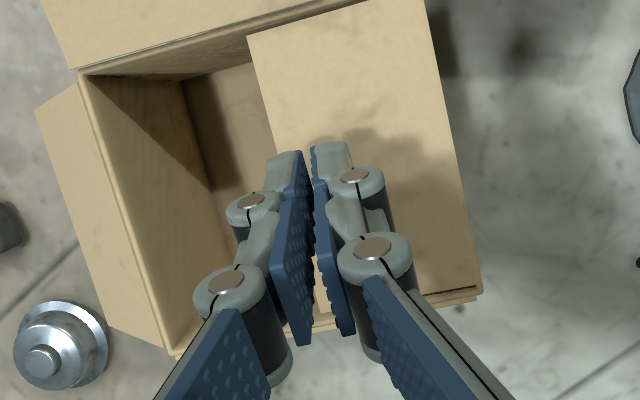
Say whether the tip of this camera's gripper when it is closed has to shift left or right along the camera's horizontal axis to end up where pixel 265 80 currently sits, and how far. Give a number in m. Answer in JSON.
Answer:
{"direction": "left", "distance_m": 0.021}

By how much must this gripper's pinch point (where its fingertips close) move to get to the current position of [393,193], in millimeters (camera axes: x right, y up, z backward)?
(33, 3, -49)

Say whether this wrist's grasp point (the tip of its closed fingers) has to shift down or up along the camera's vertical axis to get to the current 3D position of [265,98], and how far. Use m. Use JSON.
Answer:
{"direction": "up", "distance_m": 0.042}

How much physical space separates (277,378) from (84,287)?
0.984 feet

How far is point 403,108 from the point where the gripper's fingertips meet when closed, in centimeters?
6.6

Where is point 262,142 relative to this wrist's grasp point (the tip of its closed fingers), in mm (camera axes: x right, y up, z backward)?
(-35, 37, -166)

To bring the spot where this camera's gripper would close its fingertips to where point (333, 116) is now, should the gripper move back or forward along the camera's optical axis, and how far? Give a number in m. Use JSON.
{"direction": "forward", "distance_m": 0.045}

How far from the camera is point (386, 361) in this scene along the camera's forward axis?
4.10 inches

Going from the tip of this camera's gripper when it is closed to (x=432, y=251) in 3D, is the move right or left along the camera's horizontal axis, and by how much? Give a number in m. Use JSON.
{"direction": "right", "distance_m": 0.050}

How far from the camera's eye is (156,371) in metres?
0.380

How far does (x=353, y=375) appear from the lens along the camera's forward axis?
367mm

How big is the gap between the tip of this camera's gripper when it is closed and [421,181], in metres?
0.064

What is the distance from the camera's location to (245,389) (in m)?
0.105

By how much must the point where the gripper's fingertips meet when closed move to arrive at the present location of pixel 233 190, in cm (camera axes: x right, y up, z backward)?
(-5.5, 0.6, -17.4)

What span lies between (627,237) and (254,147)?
0.245m

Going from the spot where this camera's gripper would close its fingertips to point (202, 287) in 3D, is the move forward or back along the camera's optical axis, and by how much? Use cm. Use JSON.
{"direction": "back", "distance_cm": 5.6}

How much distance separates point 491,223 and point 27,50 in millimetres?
322

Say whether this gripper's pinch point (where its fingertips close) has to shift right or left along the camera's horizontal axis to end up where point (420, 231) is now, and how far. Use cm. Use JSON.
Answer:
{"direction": "right", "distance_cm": 4.4}

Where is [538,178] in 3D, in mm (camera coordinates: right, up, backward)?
(138, 14, -329)

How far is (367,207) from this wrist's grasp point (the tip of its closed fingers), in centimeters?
3.2
